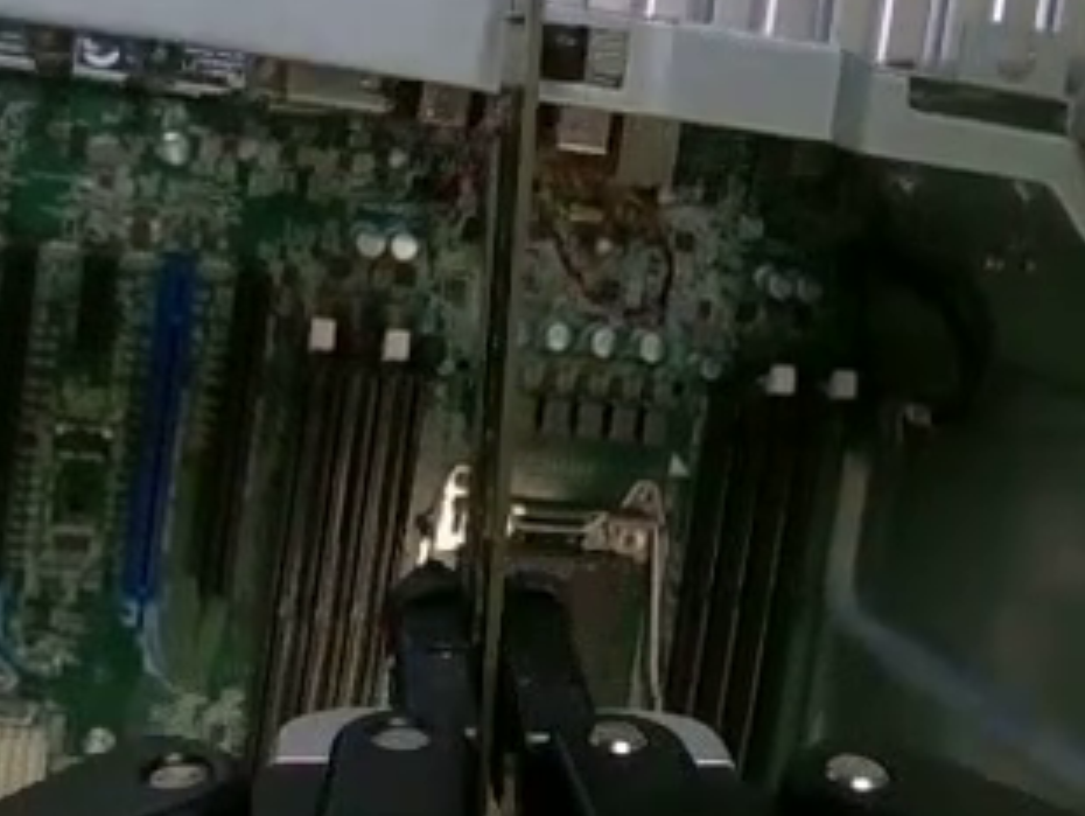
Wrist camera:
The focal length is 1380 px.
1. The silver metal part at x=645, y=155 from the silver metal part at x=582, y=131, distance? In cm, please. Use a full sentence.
In the real scene, the silver metal part at x=645, y=155 and the silver metal part at x=582, y=131 are separated by 1.9cm, point to point.
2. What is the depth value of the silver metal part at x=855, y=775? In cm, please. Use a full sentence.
The z-distance from the camera to the silver metal part at x=855, y=775 is 10.4cm.
